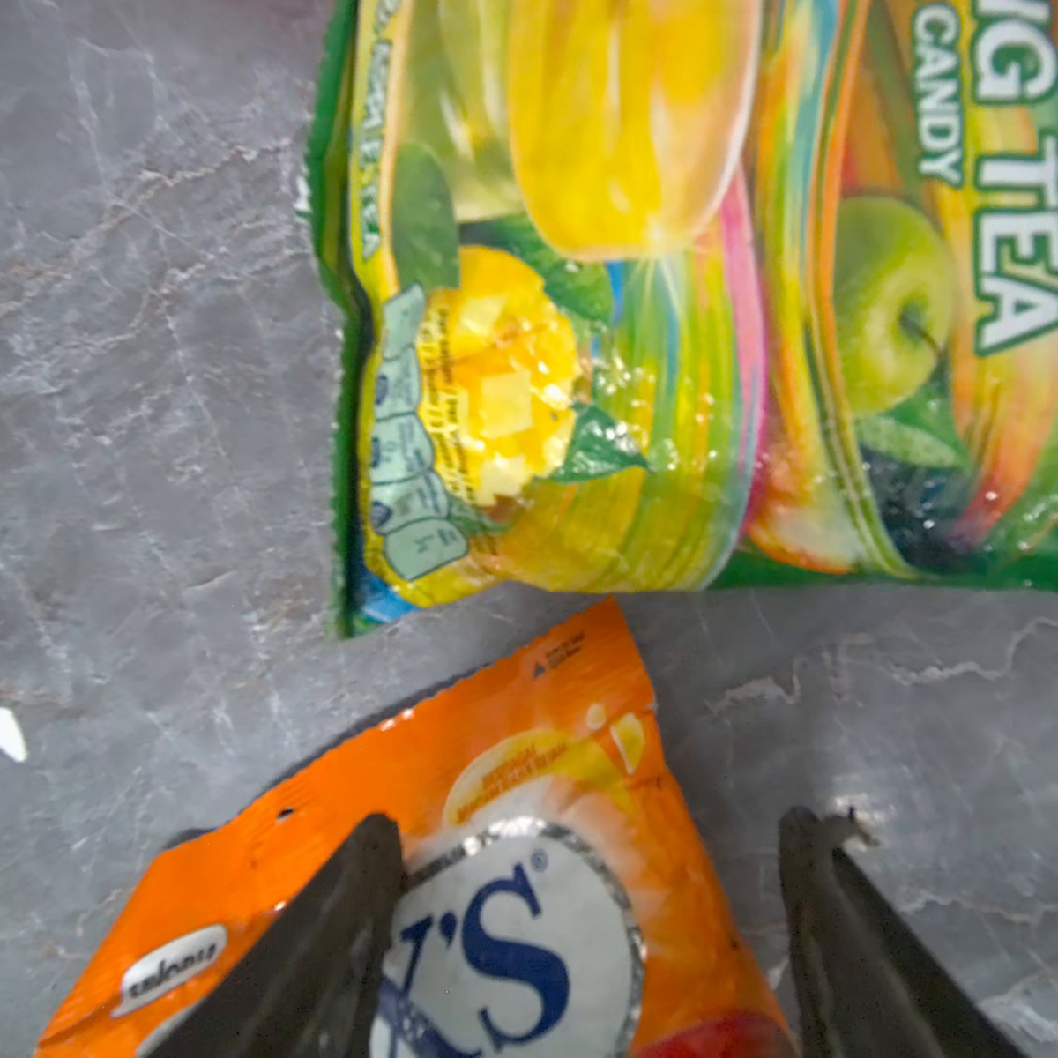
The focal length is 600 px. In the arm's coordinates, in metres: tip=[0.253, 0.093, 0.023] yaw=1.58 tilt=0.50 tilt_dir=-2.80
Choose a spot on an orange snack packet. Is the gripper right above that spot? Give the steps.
Orange snack packet: pixel (566, 942)
Going straight down, the gripper lands at: (579, 850)
Error right in the image ≈ 0.000 m
Error up in the image ≈ -0.007 m
Image right, in the arm's axes = (cos(yaw), sin(yaw)) = (cos(1.58), sin(1.58)) = (-0.009, 1.000)
Image up, in the arm's axes = (-sin(yaw), cos(yaw)) = (-1.000, -0.009)
Move = error right × image right + error up × image up = 0.000 × (-0.009, 1.000) + (-0.007) × (-1.000, -0.009) = (0.007, 0.000) m
Goal = tip + move = (0.253, 0.093) + (0.007, 0.000) = (0.260, 0.093) m
Distance to move = √(0.007² + 0.000²) = 0.007 m
Lined up (within 0.02 m)? 0.007 < 0.02, so yes
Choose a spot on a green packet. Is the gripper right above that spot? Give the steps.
Green packet: pixel (912, 292)
Going straight down, the gripper lands at: (579, 850)
Error right in the image ≈ 0.044 m
Error up in the image ≈ 0.075 m
Image right, in the arm's axes = (cos(yaw), sin(yaw)) = (cos(1.58), sin(1.58)) = (-0.009, 1.000)
Image up, in the arm's axes = (-sin(yaw), cos(yaw)) = (-1.000, -0.009)
Move = error right × image right + error up × image up = 0.044 × (-0.009, 1.000) + 0.075 × (-1.000, -0.009) = (-0.075, 0.043) m
Goal = tip + move = (0.253, 0.093) + (-0.075, 0.043) = (0.178, 0.136) m
Distance to move = √((-0.075)² + 0.043²) = 0.086 m
Lined up (within 0.02 m)? 0.086 ≥ 0.02, so no
